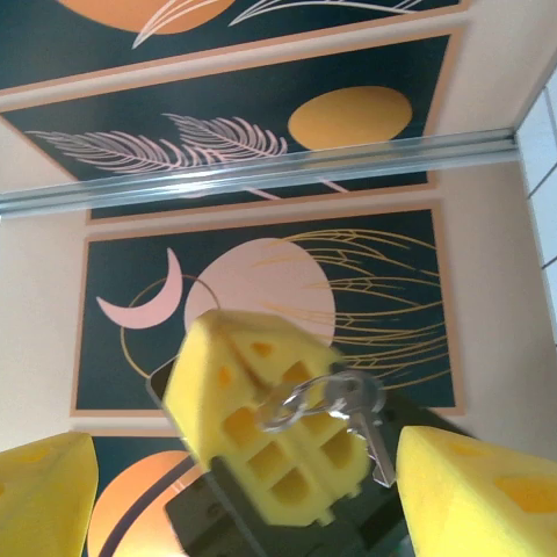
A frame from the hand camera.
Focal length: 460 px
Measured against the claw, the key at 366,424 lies right.
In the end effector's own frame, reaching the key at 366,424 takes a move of 35 mm to the right, 22 mm down and 31 mm forward.
